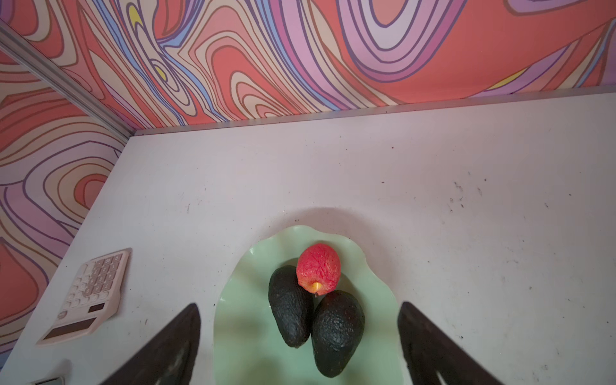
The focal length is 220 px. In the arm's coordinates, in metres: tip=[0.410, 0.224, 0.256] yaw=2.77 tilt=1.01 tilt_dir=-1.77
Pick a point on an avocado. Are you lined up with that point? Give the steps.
Avocado: at (338, 322)
Spot straight below the gripper: (336, 318)
Offset right in the picture ≈ 0.002 m
Offset up in the picture ≈ -0.003 m
Picture right, in the arm's axes = (cos(yaw), sin(yaw)) = (cos(2.77), sin(2.77)) = (-0.932, 0.363)
Picture up, in the arm's axes = (-sin(yaw), cos(yaw)) = (-0.363, -0.932)
Move = offset right · picture right + offset up · picture up = 0.002 · (-0.932, 0.363) + (-0.003) · (-0.363, -0.932) = (-0.001, 0.004) m
New position = tip + move = (0.410, 0.224) + (-0.001, 0.004) = (0.409, 0.228) m
Length of the move = √((-0.001)² + 0.004²) = 0.004 m
Lined up (within 0.02 m)? 0.004 < 0.02, so yes
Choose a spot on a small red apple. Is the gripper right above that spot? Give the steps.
Small red apple: at (317, 270)
Spot straight below the gripper: (336, 318)
Offset right in the picture ≈ -0.016 m
Offset up in the picture ≈ 0.047 m
Picture right, in the arm's axes = (cos(yaw), sin(yaw)) = (cos(2.77), sin(2.77)) = (-0.932, 0.363)
Picture up, in the arm's axes = (-sin(yaw), cos(yaw)) = (-0.363, -0.932)
Move = offset right · picture right + offset up · picture up = -0.016 · (-0.932, 0.363) + 0.047 · (-0.363, -0.932) = (-0.002, -0.050) m
New position = tip + move = (0.410, 0.224) + (-0.002, -0.050) = (0.408, 0.174) m
Length of the move = √((-0.002)² + (-0.050)²) = 0.050 m
Lined up (within 0.02 m)? 0.050 ≥ 0.02, so no
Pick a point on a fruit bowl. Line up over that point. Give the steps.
Fruit bowl: at (253, 356)
Spot straight below the gripper: (336, 318)
Offset right in the picture ≈ -0.119 m
Offset up in the picture ≈ -0.039 m
Picture right, in the arm's axes = (cos(yaw), sin(yaw)) = (cos(2.77), sin(2.77)) = (-0.932, 0.363)
Picture up, in the arm's axes = (-sin(yaw), cos(yaw)) = (-0.363, -0.932)
Move = offset right · picture right + offset up · picture up = -0.119 · (-0.932, 0.363) + (-0.039) · (-0.363, -0.932) = (0.125, -0.007) m
New position = tip + move = (0.410, 0.224) + (0.125, -0.007) = (0.535, 0.217) m
Length of the move = √(0.125² + (-0.007)²) = 0.125 m
Already lined up (within 0.02 m)? 0.125 ≥ 0.02, so no
